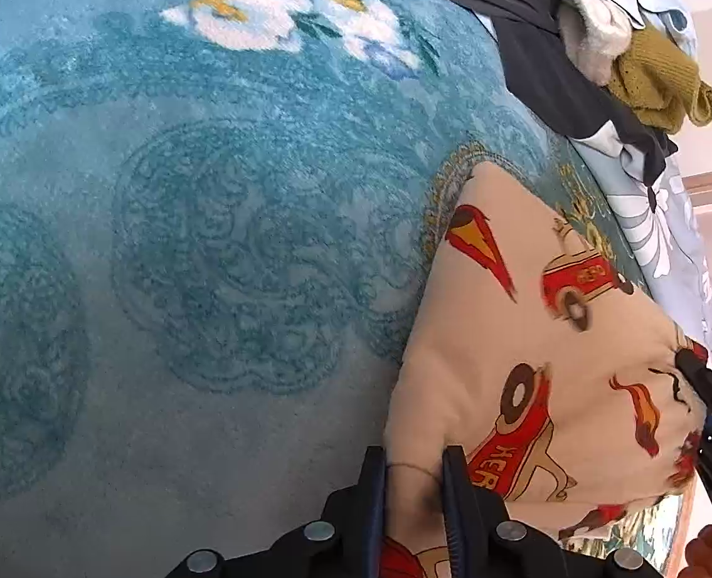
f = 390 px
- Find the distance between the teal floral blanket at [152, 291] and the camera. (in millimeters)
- About 120mm.
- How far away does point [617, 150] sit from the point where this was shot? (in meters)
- About 0.330m.
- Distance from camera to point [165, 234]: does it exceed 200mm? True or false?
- False.
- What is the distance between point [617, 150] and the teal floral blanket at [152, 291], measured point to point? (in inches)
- About 17.0in.
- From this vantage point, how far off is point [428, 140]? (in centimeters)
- About 21.6cm.
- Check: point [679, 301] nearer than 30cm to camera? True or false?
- False.
